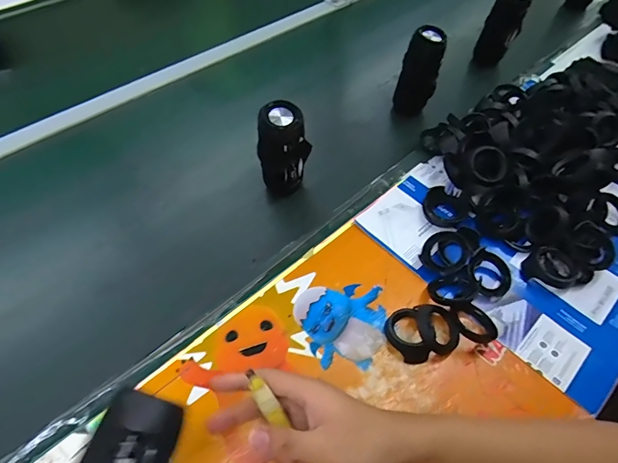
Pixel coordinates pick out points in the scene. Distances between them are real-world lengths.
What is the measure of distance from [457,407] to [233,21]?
1444 millimetres

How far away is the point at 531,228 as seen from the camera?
0.572m

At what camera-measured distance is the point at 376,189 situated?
2.044 feet

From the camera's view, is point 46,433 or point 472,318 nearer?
point 46,433

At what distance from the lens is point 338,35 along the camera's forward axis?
3.963ft

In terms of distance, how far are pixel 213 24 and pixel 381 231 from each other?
4.058 feet

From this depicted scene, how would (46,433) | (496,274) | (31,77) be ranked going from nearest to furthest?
(46,433) → (496,274) → (31,77)

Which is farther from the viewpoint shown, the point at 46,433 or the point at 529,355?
the point at 529,355

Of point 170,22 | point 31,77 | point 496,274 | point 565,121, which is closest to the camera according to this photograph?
point 496,274

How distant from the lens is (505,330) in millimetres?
481

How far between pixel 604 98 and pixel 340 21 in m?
0.778

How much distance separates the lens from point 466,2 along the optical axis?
0.881 metres

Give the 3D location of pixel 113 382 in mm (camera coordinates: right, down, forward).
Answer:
(-228, 176, 444)

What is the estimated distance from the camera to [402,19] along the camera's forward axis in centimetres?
106.8

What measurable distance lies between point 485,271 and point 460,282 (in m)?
0.061

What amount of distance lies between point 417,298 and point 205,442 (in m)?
0.309

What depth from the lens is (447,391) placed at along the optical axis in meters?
0.438

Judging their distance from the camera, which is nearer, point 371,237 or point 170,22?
point 371,237

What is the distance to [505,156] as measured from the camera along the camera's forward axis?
1.863ft

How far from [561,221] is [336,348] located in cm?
36.0

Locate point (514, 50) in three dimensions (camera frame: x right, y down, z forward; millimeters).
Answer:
(452, -397, 835)

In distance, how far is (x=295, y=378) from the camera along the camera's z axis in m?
0.355

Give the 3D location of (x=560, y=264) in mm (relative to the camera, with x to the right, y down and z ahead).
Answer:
(348, 46, 526)
